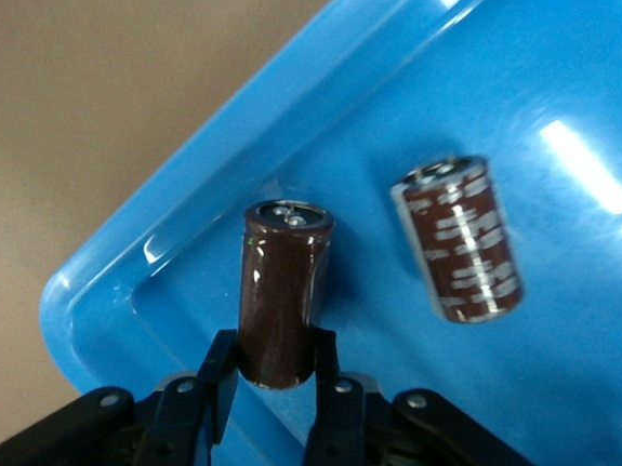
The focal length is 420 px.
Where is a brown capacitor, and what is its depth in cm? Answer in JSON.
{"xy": [285, 293], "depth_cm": 13.3}
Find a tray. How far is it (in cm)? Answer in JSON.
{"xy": [169, 240], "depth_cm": 16.2}
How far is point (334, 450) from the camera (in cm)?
8.5
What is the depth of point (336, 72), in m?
0.116
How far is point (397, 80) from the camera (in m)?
0.136
